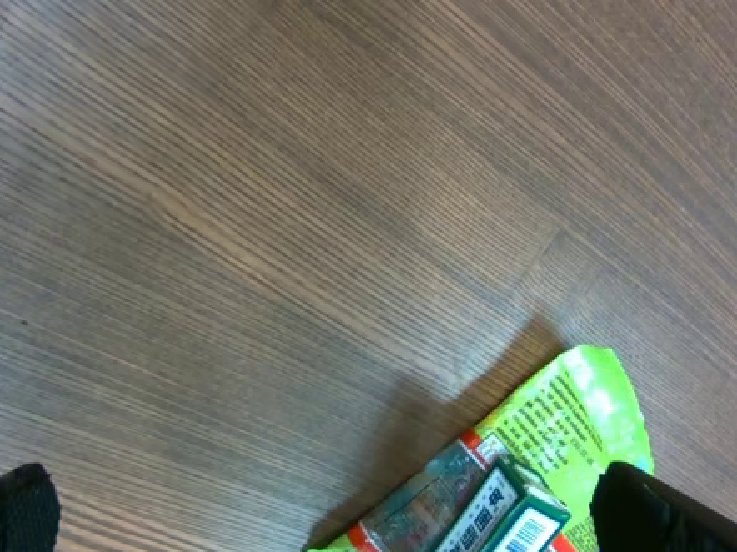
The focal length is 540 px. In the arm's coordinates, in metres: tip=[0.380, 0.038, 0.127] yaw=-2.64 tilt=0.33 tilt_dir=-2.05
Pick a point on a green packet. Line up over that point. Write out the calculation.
Green packet: pixel (566, 422)
Going straight down, the gripper lands at: (233, 292)
Error right in the image ≈ 0.160 m
Error up in the image ≈ -0.073 m
Image right, in the arm's axes = (cos(yaw), sin(yaw)) = (cos(-2.64), sin(-2.64)) = (-0.877, -0.481)
Image up, in the arm's axes = (-sin(yaw), cos(yaw)) = (0.481, -0.877)
Move = error right × image right + error up × image up = 0.160 × (-0.877, -0.481) + (-0.073) × (0.481, -0.877) = (-0.175, -0.013) m
Target = tip + move = (0.380, 0.038) + (-0.175, -0.013) = (0.205, 0.025) m
Length of the move = √((-0.175)² + (-0.013)²) = 0.175 m
Lined up to begin with (within 0.02 m)? 0.175 ≥ 0.02, so no
